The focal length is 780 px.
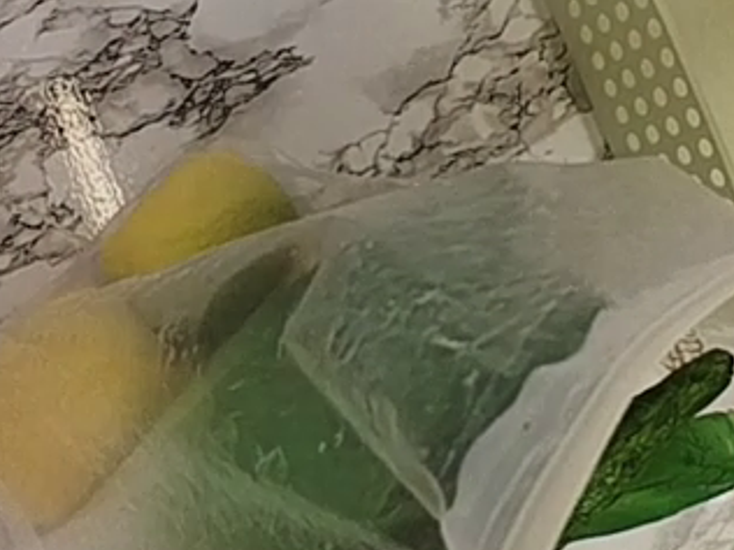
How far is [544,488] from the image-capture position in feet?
0.267

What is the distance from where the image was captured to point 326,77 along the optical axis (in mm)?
342

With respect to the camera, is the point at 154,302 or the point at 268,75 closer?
the point at 154,302

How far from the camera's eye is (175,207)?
0.255m

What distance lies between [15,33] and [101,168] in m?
0.069

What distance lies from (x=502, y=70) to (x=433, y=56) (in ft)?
0.125

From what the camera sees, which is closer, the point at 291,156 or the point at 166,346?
the point at 166,346

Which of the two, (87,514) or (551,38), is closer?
(87,514)

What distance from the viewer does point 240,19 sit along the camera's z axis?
330 mm

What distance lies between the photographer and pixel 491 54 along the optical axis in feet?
1.220

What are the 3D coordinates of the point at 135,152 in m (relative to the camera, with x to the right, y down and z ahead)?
(-0.095, -0.048, 0.310)

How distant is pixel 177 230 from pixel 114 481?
8.1 centimetres

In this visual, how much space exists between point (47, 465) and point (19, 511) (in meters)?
0.033

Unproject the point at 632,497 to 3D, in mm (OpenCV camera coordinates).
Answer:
(64, 57, 182)

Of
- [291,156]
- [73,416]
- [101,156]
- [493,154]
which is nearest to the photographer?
[73,416]

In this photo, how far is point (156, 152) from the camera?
31.2 centimetres

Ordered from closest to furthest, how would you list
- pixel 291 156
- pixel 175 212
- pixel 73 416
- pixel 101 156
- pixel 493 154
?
pixel 73 416
pixel 175 212
pixel 101 156
pixel 291 156
pixel 493 154

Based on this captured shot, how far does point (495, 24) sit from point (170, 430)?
263mm

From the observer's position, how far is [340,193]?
339 mm

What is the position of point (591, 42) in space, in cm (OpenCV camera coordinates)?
(11.0, -11.5, 36.6)

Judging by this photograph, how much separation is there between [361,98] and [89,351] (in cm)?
18.0

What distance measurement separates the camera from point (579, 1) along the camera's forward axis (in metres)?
0.360

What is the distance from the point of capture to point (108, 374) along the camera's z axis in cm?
21.9
